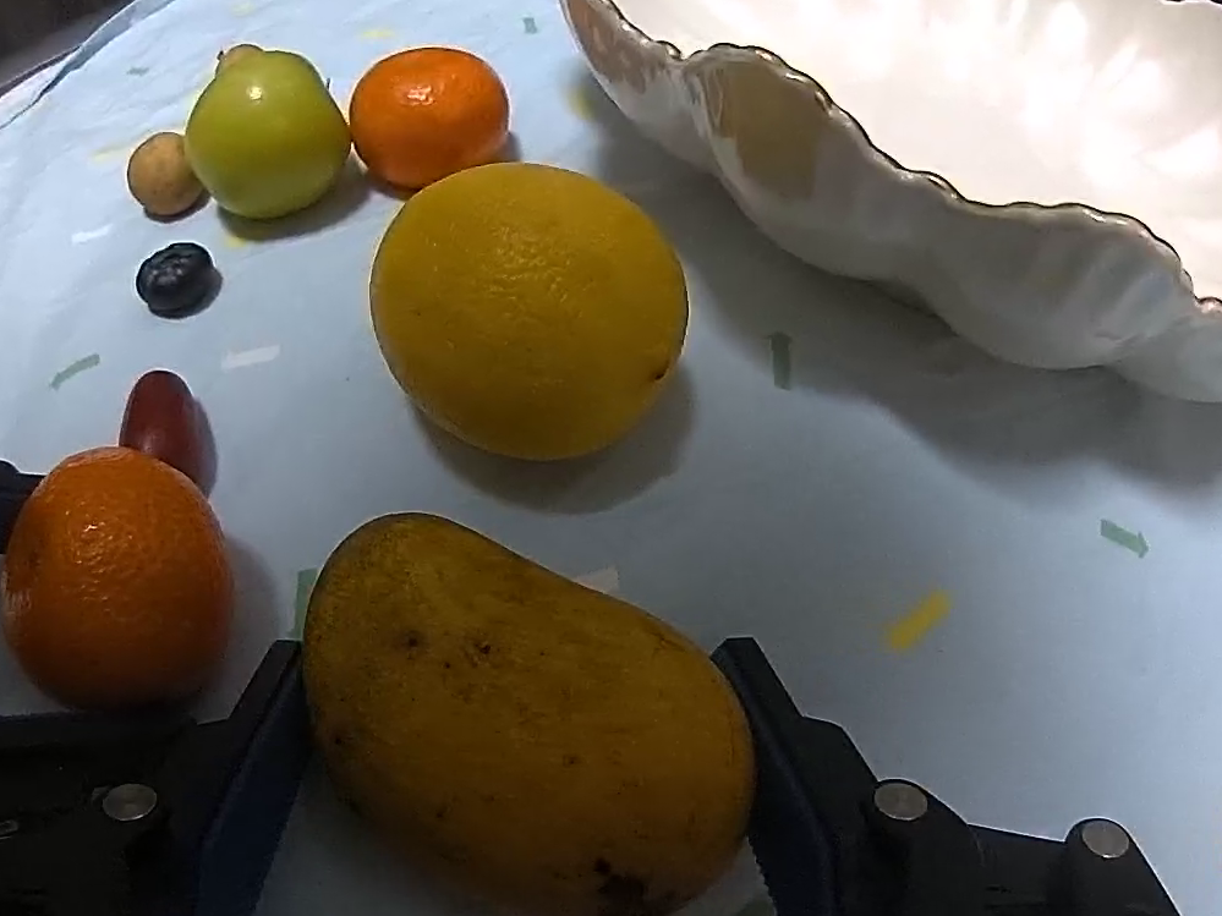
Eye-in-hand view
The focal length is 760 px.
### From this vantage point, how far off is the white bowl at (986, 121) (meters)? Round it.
Looks like 0.21 meters.

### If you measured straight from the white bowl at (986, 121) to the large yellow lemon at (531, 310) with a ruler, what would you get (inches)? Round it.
roughly 8 inches

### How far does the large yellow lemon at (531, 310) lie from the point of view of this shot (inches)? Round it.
Approximately 5 inches.

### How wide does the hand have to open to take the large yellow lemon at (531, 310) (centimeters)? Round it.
The large yellow lemon at (531, 310): about 6 centimeters.

